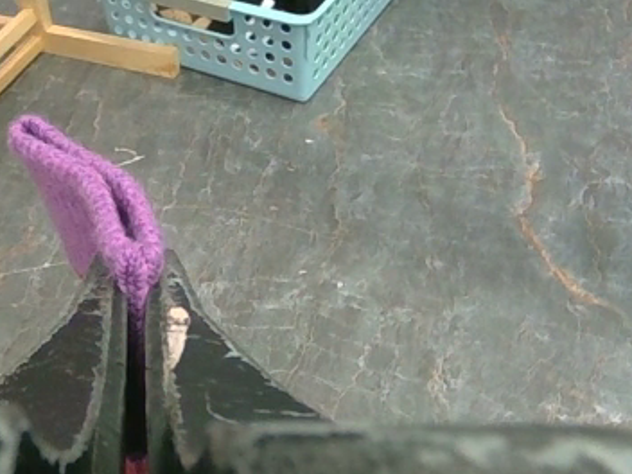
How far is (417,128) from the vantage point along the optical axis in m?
0.590

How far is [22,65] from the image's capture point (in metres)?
0.631

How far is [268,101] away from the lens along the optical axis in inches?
24.03

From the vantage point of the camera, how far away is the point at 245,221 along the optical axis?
0.522 metres

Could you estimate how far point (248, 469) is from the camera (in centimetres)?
3.4

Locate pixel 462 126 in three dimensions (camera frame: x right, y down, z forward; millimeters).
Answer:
(103, -81, 593)

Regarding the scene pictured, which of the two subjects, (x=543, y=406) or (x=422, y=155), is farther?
(x=422, y=155)

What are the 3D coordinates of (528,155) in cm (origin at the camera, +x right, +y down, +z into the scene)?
(14.2, -5.8, 57.2)

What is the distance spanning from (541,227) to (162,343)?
1.501 feet

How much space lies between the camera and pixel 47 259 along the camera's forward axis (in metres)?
0.495

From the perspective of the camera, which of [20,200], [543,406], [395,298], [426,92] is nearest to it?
[543,406]

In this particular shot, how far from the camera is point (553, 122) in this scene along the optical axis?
0.596 m

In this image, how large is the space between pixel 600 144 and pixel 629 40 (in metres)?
0.136

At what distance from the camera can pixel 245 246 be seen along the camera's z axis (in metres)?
0.508

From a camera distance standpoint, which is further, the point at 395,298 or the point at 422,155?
the point at 422,155

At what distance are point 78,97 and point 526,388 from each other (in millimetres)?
393

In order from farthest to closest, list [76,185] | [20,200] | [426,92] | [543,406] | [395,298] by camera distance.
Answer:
[426,92] > [20,200] > [395,298] > [543,406] > [76,185]

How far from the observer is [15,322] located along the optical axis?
46.0 centimetres

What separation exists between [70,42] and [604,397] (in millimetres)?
476

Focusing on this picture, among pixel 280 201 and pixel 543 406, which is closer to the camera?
pixel 543 406

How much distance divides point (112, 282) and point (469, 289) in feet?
1.282

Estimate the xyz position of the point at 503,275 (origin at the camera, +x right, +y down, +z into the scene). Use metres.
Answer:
(0.108, 0.022, 0.500)

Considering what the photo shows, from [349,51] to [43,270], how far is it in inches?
12.40
